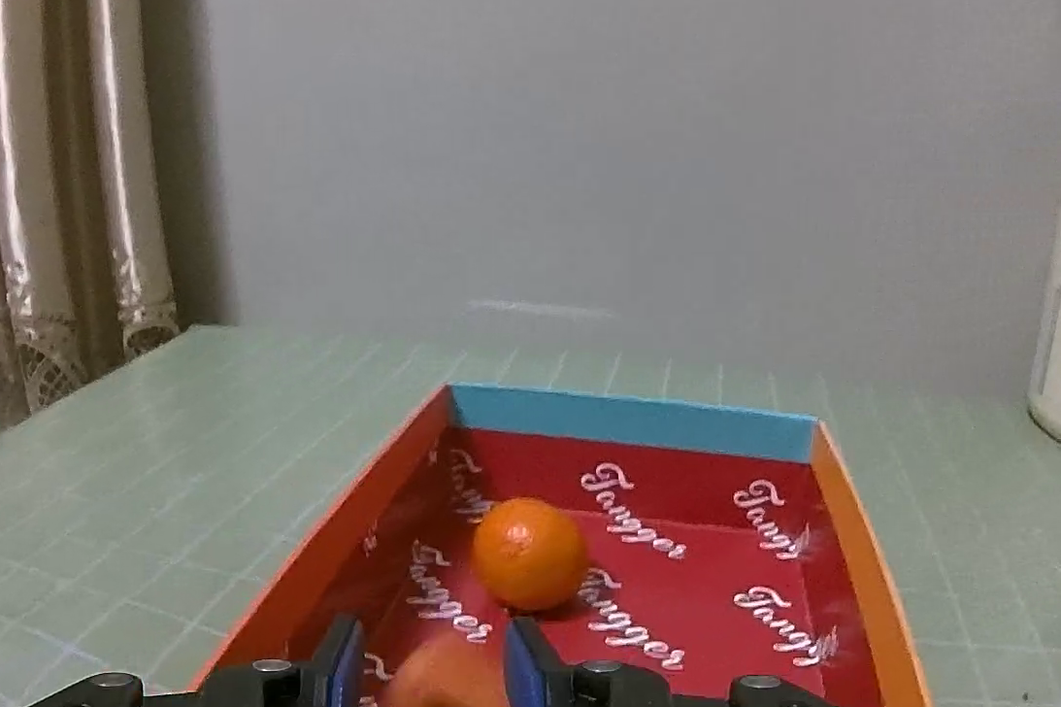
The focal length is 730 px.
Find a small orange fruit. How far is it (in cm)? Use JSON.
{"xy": [530, 550], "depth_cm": 24.7}
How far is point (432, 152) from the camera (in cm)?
57.4
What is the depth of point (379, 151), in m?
0.590
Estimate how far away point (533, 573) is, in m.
0.247
